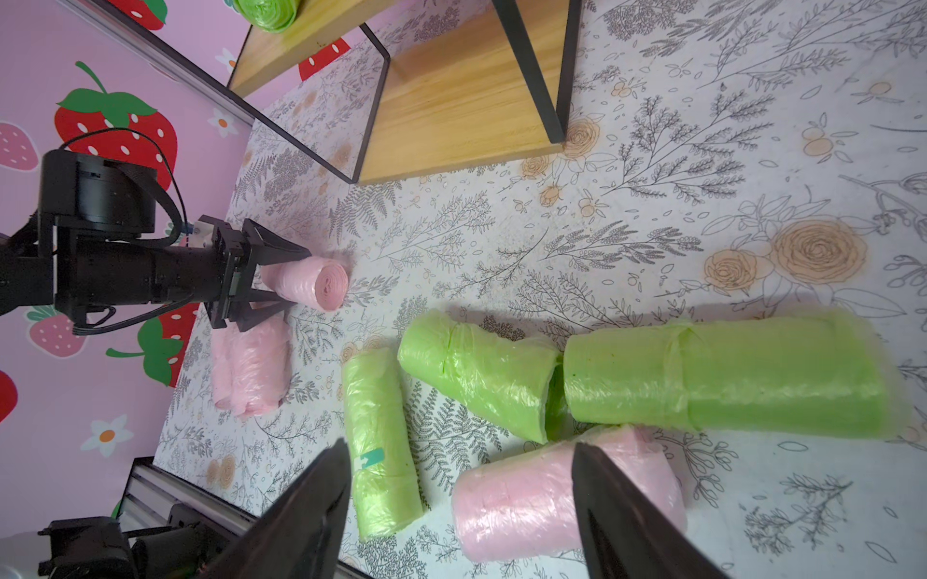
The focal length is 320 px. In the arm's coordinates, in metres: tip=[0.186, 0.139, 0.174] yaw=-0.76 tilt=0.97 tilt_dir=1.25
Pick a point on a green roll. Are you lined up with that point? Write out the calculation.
Green roll: at (379, 440)
Where the gripper would land if lowered vertically: (586, 443)
Gap right in the image ≈ -0.158 m
Gap up in the image ≈ -0.002 m
Image right, in the arm's axes = (cos(yaw), sin(yaw)) = (cos(-0.76), sin(-0.76)) = (0.725, -0.689)
Image up, in the arm's axes = (-sin(yaw), cos(yaw)) = (0.689, 0.725)
Move = gap right × image right + gap up × image up = -0.158 × (0.725, -0.689) + (-0.002) × (0.689, 0.725) = (-0.116, 0.107) m
New position = tip + move = (0.186, 0.139) + (-0.116, 0.107) = (0.070, 0.246) m
Distance to move = √((-0.116)² + 0.107²) = 0.158 m
Lined up (within 0.02 m)? 0.158 ≥ 0.02, so no
